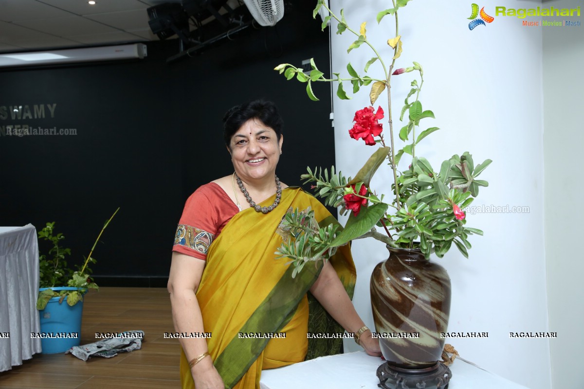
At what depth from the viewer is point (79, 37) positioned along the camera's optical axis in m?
5.52

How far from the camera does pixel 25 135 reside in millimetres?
6211

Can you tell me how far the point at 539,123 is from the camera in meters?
1.56

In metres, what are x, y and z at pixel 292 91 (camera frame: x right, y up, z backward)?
(0.01, 0.95, -4.60)

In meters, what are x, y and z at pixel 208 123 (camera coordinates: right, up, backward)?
(-0.92, 0.78, -5.44)

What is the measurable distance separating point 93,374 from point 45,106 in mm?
4157

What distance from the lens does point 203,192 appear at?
1.58m

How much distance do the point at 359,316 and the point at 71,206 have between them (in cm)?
530

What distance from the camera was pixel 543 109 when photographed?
160 cm

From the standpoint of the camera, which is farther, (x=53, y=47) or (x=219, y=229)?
(x=53, y=47)

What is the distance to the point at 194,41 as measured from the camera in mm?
5180

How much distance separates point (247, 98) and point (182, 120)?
43.9 inches

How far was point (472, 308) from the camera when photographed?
141 centimetres

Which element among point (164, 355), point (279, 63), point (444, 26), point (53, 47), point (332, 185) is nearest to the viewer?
point (332, 185)

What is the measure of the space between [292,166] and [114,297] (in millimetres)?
2461

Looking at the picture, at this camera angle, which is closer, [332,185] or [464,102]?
[332,185]

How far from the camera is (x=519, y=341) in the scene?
1454mm

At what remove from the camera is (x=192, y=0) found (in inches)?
173

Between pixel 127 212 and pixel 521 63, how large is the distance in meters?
5.23

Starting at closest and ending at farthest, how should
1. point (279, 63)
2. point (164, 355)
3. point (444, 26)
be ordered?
point (444, 26) < point (164, 355) < point (279, 63)

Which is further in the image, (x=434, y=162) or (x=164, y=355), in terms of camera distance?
(x=164, y=355)

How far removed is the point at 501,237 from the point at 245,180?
0.81 m

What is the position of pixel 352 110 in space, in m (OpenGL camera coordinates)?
(0.19, 0.27, -1.58)
